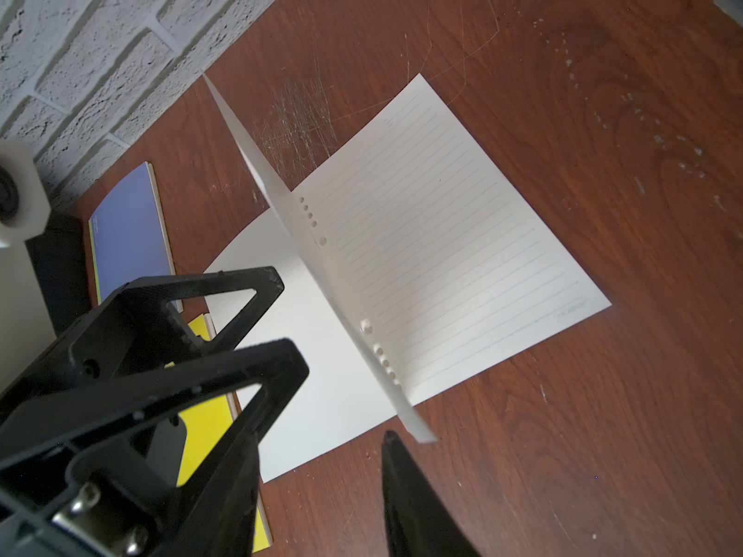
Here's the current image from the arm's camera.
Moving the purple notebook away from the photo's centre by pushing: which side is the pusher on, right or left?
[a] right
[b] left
a
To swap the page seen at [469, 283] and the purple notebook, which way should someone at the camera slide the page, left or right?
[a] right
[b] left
b
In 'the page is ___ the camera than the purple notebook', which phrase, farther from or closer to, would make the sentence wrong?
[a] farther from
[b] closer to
a
